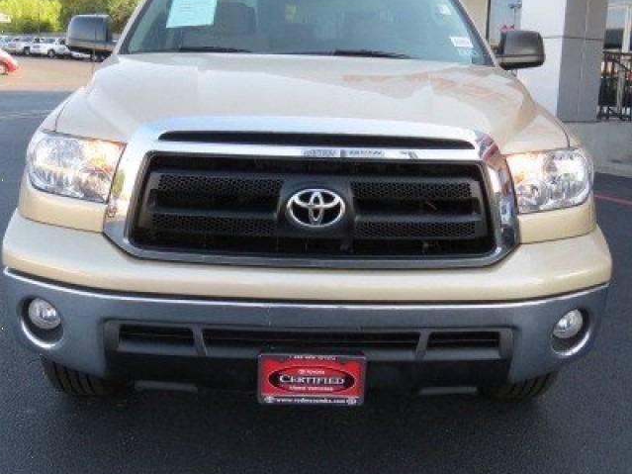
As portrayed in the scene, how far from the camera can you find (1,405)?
10.2 feet

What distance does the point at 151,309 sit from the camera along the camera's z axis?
86.6 inches

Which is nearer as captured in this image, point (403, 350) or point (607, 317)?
point (403, 350)

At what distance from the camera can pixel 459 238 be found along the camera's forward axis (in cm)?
234

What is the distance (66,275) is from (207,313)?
1.46 feet

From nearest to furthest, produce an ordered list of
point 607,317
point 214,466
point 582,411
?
point 214,466, point 582,411, point 607,317

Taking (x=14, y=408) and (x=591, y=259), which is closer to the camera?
(x=591, y=259)

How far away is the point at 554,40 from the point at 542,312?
9769mm

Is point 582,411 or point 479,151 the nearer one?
point 479,151

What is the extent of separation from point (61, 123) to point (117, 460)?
1.21 metres

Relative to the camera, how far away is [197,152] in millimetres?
2254

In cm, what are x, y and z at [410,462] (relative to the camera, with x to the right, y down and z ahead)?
(34, 82, 280)

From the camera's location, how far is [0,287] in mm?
4588

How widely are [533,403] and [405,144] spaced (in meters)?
1.55

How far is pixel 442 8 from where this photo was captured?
3.84 metres

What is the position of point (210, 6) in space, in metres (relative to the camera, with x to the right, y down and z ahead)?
(-0.50, -1.09, 3.57)

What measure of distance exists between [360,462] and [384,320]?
81 centimetres

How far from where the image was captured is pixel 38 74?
37671 mm

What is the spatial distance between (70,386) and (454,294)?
1.47 meters

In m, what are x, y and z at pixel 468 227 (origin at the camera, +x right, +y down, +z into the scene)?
(0.47, -0.03, 2.34)

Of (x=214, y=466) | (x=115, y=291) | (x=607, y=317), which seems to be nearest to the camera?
(x=115, y=291)

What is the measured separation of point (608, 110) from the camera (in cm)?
1260

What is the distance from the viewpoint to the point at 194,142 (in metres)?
2.26
